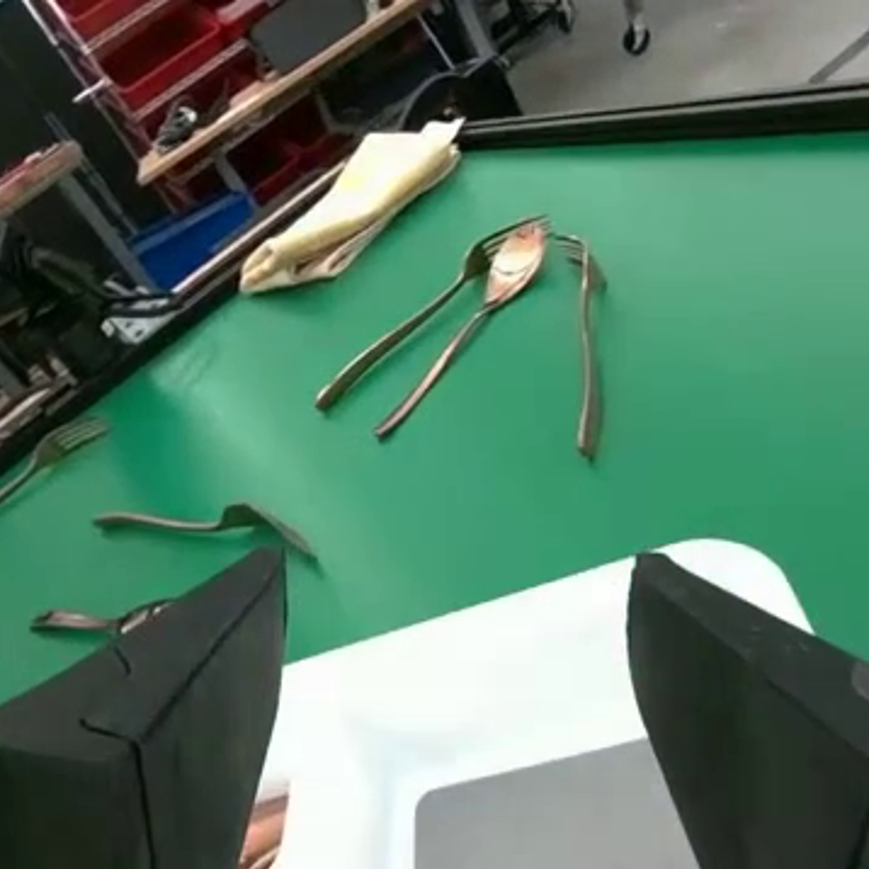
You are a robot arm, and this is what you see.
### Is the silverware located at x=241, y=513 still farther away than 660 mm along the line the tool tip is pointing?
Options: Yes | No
No

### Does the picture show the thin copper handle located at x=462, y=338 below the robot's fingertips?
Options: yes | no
no

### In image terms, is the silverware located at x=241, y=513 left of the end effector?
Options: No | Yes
Yes

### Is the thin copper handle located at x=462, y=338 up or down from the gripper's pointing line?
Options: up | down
down

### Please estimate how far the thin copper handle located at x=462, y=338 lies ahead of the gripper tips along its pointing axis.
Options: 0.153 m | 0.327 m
0.327 m

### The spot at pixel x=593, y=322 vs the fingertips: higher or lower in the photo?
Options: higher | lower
higher

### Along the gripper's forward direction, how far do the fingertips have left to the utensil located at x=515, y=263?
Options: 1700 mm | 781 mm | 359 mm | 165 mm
359 mm

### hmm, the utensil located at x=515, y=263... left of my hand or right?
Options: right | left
right

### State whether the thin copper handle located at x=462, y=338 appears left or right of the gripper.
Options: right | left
right

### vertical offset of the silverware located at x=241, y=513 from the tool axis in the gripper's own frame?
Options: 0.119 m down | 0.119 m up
0.119 m down

